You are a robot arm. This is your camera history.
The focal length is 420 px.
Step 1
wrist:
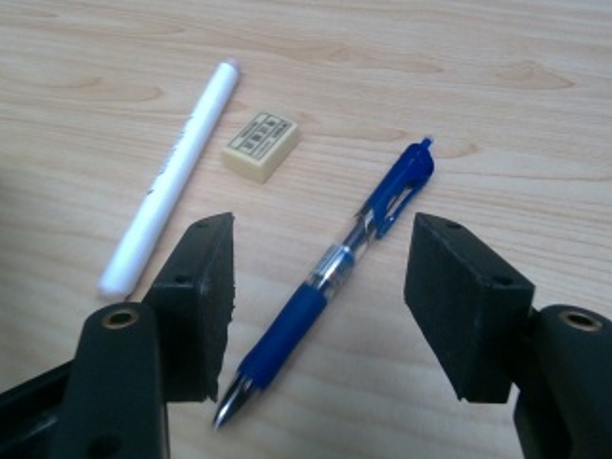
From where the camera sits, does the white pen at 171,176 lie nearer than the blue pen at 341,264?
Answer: No.
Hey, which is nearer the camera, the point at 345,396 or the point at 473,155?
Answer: point at 345,396
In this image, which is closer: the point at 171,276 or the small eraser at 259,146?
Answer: point at 171,276
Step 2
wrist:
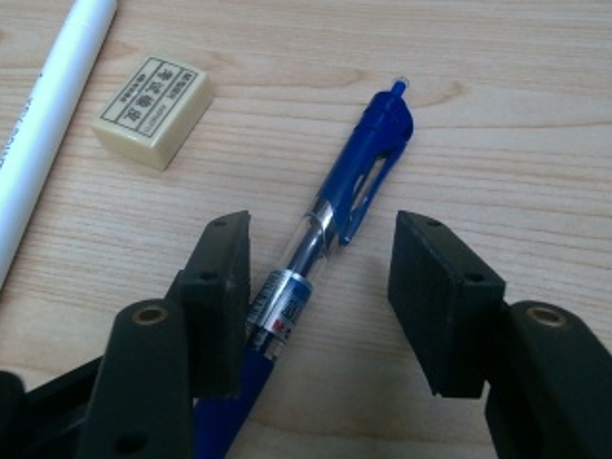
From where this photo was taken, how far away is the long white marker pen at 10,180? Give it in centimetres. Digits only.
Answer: 10.8
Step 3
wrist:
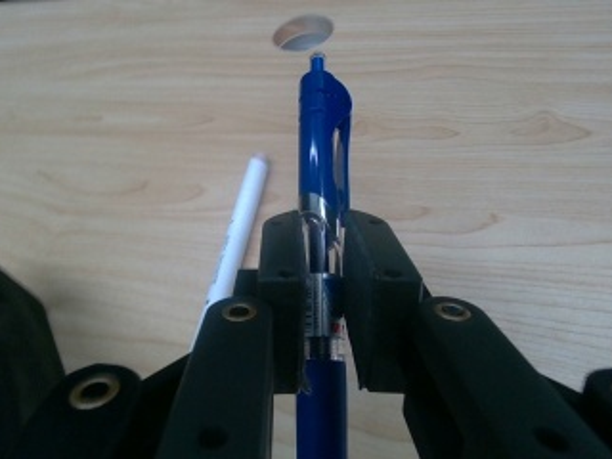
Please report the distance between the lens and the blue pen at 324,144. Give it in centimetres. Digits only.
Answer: 11.1
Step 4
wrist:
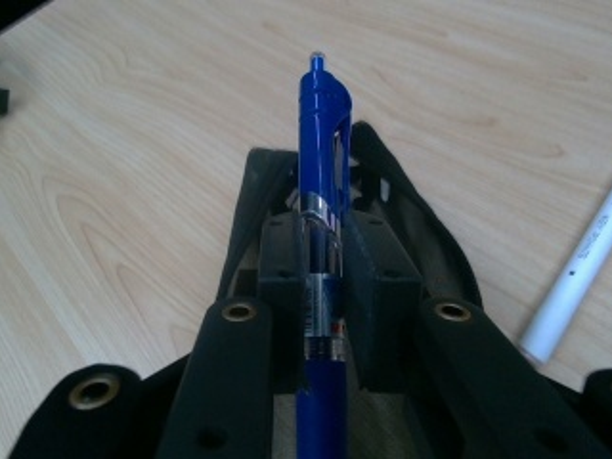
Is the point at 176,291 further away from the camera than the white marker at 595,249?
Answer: Yes.
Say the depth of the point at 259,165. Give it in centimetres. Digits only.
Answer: 19.4
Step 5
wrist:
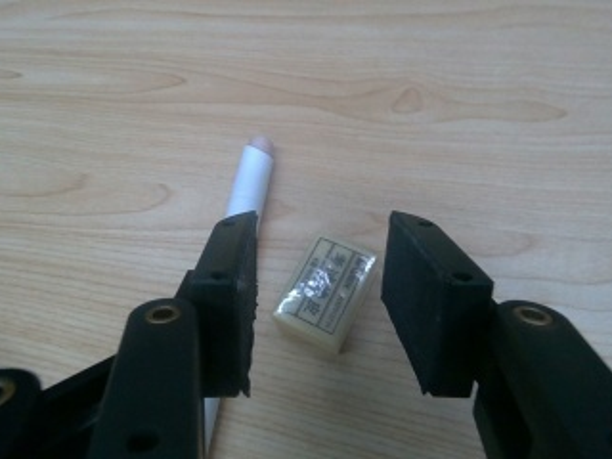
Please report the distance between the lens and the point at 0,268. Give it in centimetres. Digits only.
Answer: 15.8
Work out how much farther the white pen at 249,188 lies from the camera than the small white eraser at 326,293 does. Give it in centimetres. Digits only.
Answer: 2.3
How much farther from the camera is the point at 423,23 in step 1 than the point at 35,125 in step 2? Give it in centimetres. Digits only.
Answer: 14.8
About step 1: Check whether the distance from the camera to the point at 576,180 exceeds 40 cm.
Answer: No.
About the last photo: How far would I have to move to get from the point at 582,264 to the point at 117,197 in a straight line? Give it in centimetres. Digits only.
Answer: 17.1
